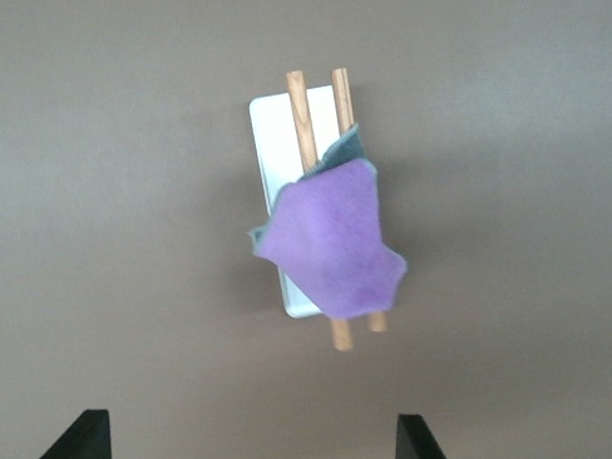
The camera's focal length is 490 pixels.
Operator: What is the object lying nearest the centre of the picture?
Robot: It is a purple cloth with a blue-green underside.
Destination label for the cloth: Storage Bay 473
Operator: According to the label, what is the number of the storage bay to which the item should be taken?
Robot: Storage Bay 473
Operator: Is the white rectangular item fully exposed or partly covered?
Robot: Partly covered
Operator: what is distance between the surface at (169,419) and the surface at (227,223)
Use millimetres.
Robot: 241
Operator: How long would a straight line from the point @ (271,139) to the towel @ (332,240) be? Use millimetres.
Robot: 163
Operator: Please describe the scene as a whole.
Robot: A white rectangular item with rounded corners and two wooden rods are seen against a plain grey-brown surface. A purple cloth with a blue-green underside is draped over them. Two dark gripper tips are visible at the bottom edge of the picture.
